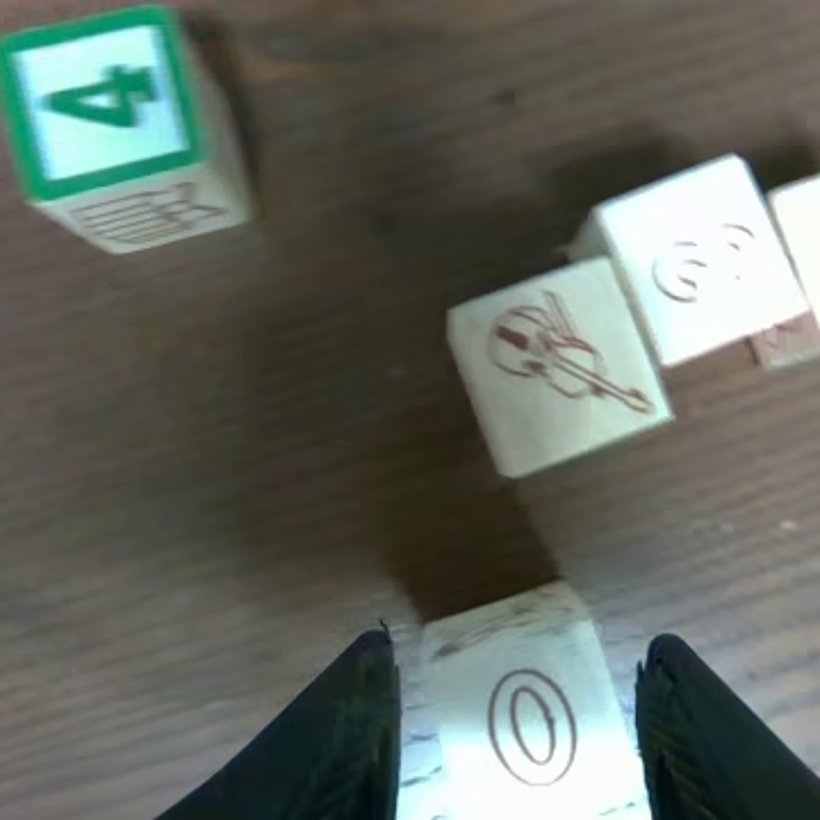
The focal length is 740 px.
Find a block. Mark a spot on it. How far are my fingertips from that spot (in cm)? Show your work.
Where the fingertips would meet: pixel (512, 673), depth ≈ 9.5 cm
Block: pixel (556, 367), depth ≈ 12.5 cm
Forward = object depth - fingertip depth = 12.5 - 9.5 = 3.0 cm
Right of the fingertips ≈ 0.7 cm
Down from the fingertips ≈ -4.1 cm
Total distance = sqrt(forward^2 + right^2 + down^2) = sqrt(3.0^2 + 0.7^2 + (-4.1)^2) = 5.1 cm
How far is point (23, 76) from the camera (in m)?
0.12
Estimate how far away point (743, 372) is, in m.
0.16
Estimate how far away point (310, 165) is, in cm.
15.3
